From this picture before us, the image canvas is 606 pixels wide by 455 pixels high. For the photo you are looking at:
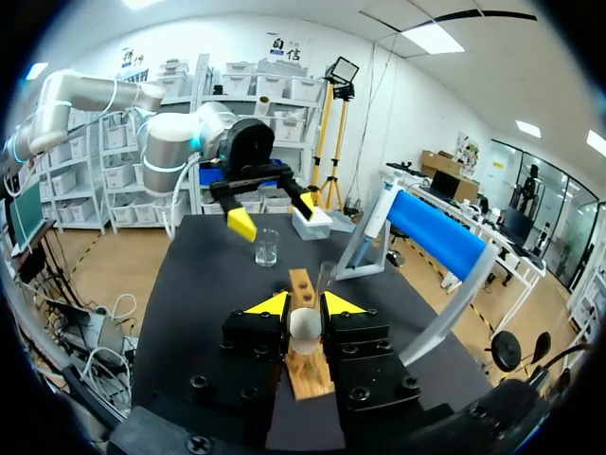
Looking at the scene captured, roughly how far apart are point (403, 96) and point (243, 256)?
124.92 inches

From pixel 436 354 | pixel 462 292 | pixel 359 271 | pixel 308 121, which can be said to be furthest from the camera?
pixel 308 121

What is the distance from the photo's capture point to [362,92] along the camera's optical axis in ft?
7.145

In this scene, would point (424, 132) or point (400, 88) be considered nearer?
point (400, 88)

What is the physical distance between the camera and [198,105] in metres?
1.357

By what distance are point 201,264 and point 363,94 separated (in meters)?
2.702

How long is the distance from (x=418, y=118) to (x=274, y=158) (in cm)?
244.5

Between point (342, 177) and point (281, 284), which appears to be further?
point (342, 177)

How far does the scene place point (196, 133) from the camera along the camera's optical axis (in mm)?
327

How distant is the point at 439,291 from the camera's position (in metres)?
1.551

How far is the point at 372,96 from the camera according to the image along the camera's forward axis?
88.31 inches

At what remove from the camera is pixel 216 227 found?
0.663 meters

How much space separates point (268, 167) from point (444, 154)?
3950 millimetres

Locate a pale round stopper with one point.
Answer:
(303, 327)

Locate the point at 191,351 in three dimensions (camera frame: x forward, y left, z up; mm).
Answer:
(264, 212, -237)

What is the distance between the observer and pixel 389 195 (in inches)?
14.76

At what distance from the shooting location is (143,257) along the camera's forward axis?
1.383 m

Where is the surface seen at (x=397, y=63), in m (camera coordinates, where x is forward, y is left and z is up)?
(2.060, -1.353, 2.389)
